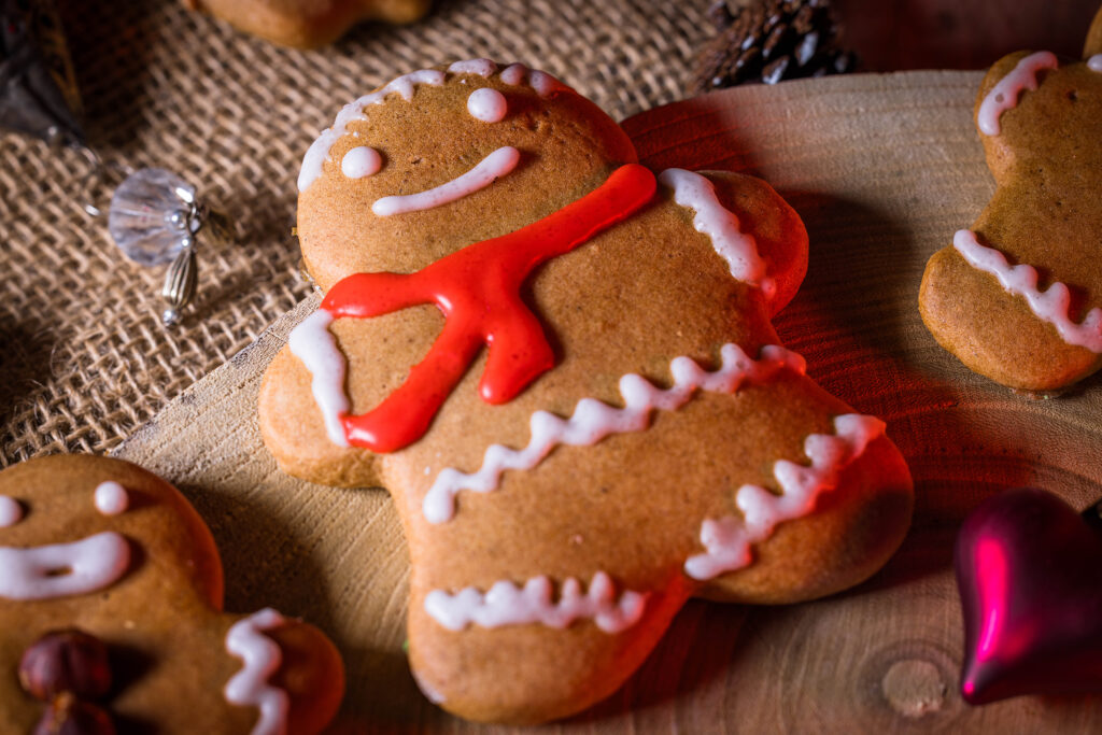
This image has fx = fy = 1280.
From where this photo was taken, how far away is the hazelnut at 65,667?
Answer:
19.6 cm.
